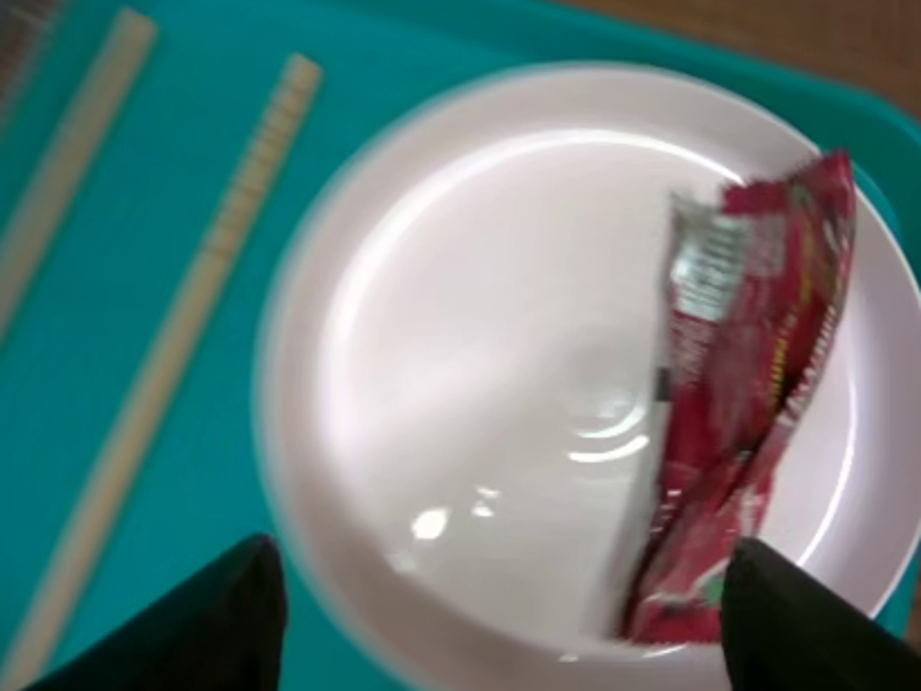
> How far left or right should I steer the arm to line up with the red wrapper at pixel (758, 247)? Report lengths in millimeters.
To line the gripper up with the red wrapper at pixel (758, 247), it needs to move 73 mm right.
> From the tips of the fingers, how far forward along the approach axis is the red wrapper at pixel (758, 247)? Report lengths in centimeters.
Along where the gripper points, the separation between its tips and the red wrapper at pixel (758, 247) is 12.3 cm.
